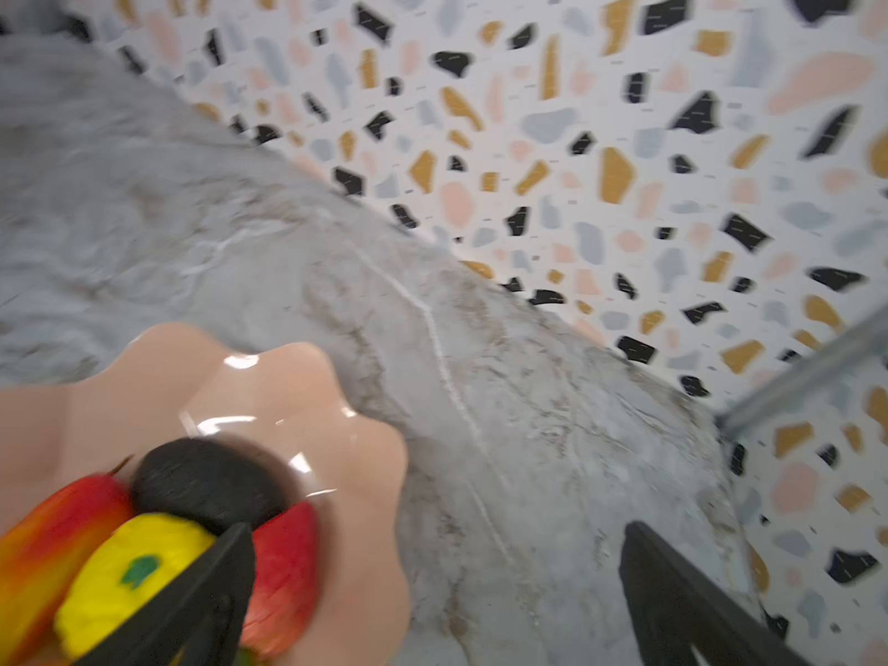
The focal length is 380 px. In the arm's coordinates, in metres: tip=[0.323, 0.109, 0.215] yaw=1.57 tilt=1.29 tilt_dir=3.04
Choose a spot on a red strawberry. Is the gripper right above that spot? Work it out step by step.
Red strawberry: at (283, 602)
Spot straight below the gripper: (341, 650)
Gap right in the picture ≈ -0.034 m
Gap up in the picture ≈ 0.014 m
Picture right, in the arm's axes = (cos(yaw), sin(yaw)) = (cos(1.57), sin(1.57)) = (0.001, 1.000)
Picture up, in the arm's axes = (-sin(yaw), cos(yaw)) = (-1.000, 0.001)
Move = gap right × picture right + gap up × picture up = -0.034 × (0.001, 1.000) + 0.014 × (-1.000, 0.001) = (-0.014, -0.034) m
Target = tip + move = (0.323, 0.109) + (-0.014, -0.034) = (0.309, 0.075) m
Length of the move = √((-0.014)² + (-0.034)²) = 0.037 m
Lined up (within 0.02 m)? 0.037 ≥ 0.02, so no
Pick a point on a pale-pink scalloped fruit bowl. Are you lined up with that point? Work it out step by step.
Pale-pink scalloped fruit bowl: at (13, 442)
Spot straight below the gripper: (341, 650)
Gap right in the picture ≈ -0.193 m
Gap up in the picture ≈ 0.075 m
Picture right, in the arm's axes = (cos(yaw), sin(yaw)) = (cos(1.57), sin(1.57)) = (0.001, 1.000)
Picture up, in the arm's axes = (-sin(yaw), cos(yaw)) = (-1.000, 0.001)
Move = gap right × picture right + gap up × picture up = -0.193 × (0.001, 1.000) + 0.075 × (-1.000, 0.001) = (-0.075, -0.193) m
Target = tip + move = (0.323, 0.109) + (-0.075, -0.193) = (0.248, -0.084) m
Length of the move = √((-0.075)² + (-0.193)²) = 0.207 m
Lined up (within 0.02 m)? 0.207 ≥ 0.02, so no
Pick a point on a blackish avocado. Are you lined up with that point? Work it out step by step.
Blackish avocado: at (198, 482)
Spot straight below the gripper: (341, 650)
Gap right in the picture ≈ -0.097 m
Gap up in the picture ≈ 0.068 m
Picture right, in the arm's axes = (cos(yaw), sin(yaw)) = (cos(1.57), sin(1.57)) = (0.001, 1.000)
Picture up, in the arm's axes = (-sin(yaw), cos(yaw)) = (-1.000, 0.001)
Move = gap right × picture right + gap up × picture up = -0.097 × (0.001, 1.000) + 0.068 × (-1.000, 0.001) = (-0.068, -0.097) m
Target = tip + move = (0.323, 0.109) + (-0.068, -0.097) = (0.255, 0.012) m
Length of the move = √((-0.068)² + (-0.097)²) = 0.118 m
Lined up (within 0.02 m)? 0.118 ≥ 0.02, so no
